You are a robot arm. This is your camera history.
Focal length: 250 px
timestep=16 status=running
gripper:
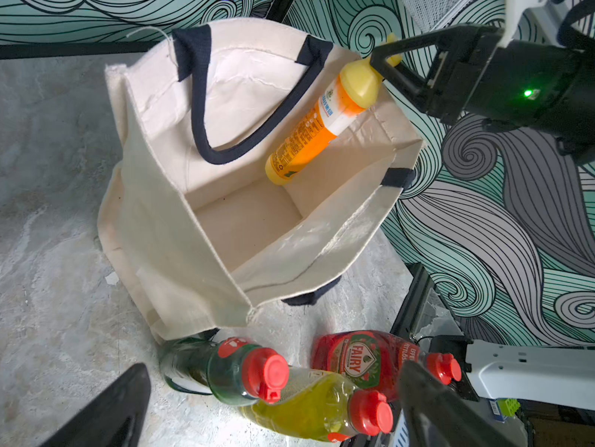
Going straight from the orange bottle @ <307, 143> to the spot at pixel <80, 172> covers 12.2 inches.
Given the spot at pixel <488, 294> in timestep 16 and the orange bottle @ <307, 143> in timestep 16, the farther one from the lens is the spot at pixel <488, 294> in timestep 16.
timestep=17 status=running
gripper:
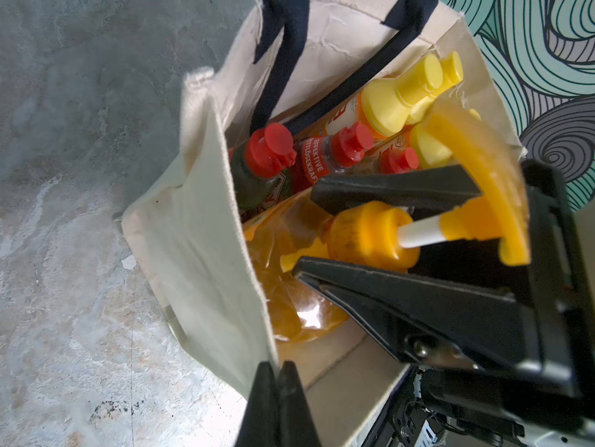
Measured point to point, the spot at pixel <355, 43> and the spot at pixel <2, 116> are 14.0 inches apart.
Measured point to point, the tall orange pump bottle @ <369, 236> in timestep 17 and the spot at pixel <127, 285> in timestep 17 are 10.7 inches apart.
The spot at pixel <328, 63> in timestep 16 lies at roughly 12.4 inches from the camera.
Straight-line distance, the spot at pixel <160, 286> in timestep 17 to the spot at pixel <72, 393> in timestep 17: 4.6 inches.
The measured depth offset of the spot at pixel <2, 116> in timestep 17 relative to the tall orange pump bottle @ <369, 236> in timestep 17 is 4.6 inches.
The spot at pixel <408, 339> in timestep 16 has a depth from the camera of 23.3 inches.
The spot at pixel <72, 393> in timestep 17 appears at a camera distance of 8.5 inches.
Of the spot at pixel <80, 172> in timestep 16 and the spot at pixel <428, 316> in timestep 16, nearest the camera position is the spot at pixel <80, 172> in timestep 16.
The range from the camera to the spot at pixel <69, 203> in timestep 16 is 11.4 inches.
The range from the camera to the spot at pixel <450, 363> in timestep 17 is 4.4 inches.
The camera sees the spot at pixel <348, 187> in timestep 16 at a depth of 12.5 inches.
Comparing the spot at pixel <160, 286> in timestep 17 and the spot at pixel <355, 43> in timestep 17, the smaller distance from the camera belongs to the spot at pixel <355, 43> in timestep 17.
